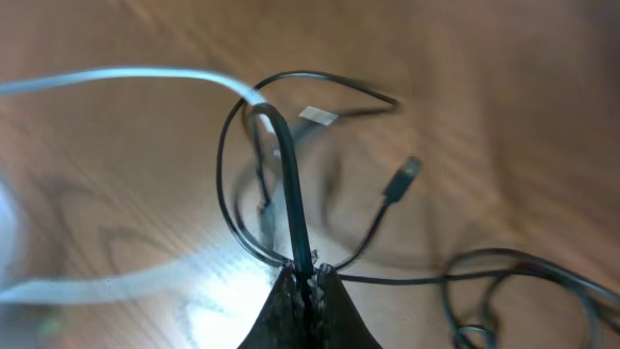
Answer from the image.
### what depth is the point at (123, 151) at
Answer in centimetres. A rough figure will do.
about 36 cm

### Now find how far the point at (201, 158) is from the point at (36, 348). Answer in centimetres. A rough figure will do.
about 29 cm

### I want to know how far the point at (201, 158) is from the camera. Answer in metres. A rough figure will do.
about 0.35 m

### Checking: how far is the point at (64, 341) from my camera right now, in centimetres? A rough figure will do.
about 37 cm

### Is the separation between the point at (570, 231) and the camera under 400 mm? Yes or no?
yes

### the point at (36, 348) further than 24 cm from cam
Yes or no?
yes

